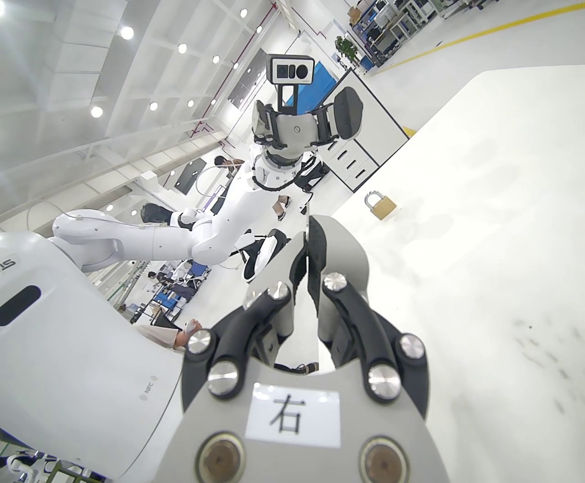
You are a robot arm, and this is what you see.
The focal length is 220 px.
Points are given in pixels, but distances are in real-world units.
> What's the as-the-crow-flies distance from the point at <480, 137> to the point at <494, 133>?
2.1 centimeters.
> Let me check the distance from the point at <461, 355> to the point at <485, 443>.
7.4 centimeters.
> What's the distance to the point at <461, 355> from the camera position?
20.4 centimeters.
